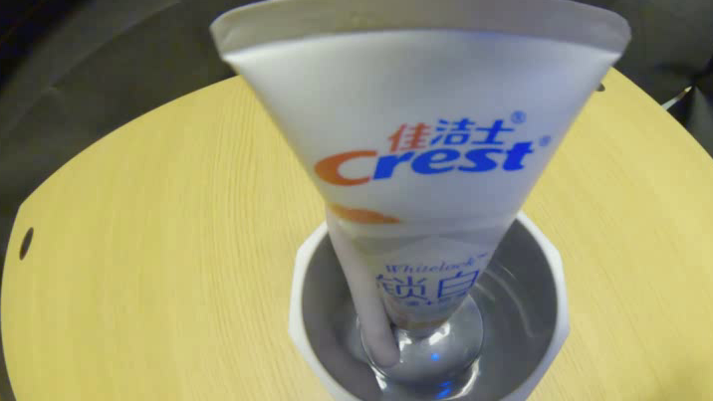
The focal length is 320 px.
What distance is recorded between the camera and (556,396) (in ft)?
0.45

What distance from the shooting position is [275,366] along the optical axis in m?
0.18

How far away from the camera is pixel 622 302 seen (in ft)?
0.56

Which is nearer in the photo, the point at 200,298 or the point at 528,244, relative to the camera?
the point at 528,244

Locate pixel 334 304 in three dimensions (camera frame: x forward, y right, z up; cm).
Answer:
(10.6, -0.9, -4.1)

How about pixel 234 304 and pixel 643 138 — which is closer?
pixel 234 304

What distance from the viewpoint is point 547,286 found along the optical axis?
3.23 inches

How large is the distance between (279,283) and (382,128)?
0.651 ft

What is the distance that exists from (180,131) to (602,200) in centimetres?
45.8

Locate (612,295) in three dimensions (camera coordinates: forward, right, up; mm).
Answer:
(175, 195, -74)

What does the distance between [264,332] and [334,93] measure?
0.664 ft

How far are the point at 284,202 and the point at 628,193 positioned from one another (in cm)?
32.3

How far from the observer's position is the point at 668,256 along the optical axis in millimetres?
186

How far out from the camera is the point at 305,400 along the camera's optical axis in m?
0.16

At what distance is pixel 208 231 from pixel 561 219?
0.949 feet

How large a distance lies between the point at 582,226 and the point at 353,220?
238 millimetres

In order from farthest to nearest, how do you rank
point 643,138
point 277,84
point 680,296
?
point 643,138 > point 680,296 > point 277,84

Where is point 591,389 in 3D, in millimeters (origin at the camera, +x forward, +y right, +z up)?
(135, 156, -141)

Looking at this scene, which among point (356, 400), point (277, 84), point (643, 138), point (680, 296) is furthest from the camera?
point (643, 138)

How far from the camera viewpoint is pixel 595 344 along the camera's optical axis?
15.4cm

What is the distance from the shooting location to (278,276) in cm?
22.0

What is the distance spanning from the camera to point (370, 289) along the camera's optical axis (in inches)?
3.57

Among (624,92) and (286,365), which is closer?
(286,365)
